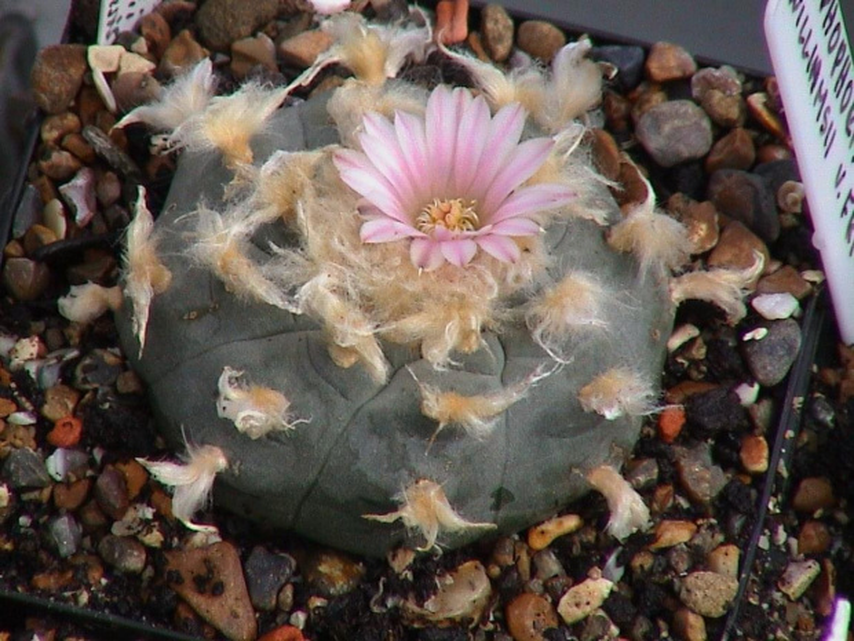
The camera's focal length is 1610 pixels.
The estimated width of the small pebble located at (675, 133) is 1.0cm.
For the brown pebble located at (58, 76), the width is 0.8cm.
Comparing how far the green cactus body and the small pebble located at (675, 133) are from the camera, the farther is the small pebble.
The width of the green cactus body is 7.0cm.
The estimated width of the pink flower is 3.0cm.
